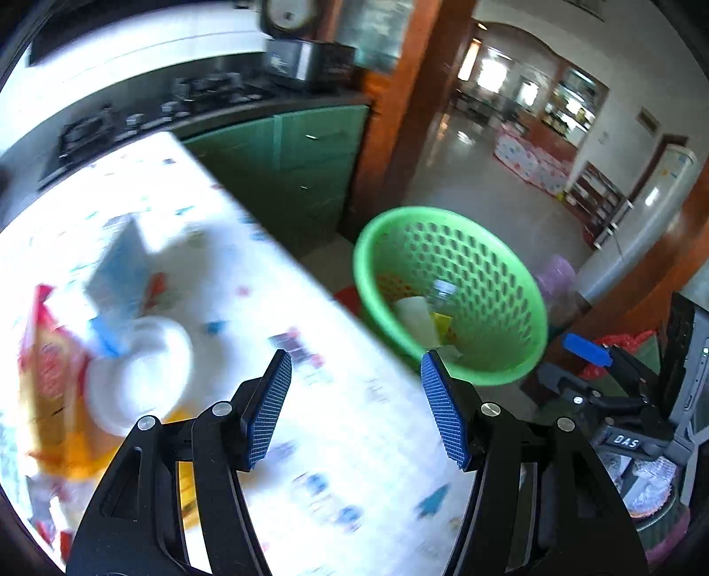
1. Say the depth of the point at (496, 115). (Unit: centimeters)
386.5 centimeters
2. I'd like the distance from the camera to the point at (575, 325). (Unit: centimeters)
94.6 centimeters
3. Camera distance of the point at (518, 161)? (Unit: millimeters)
2848 millimeters
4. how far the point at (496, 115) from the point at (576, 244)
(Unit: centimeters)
315.9 centimeters
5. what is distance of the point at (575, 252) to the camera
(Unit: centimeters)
209.8 centimeters
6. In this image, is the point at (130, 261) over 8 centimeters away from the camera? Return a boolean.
True
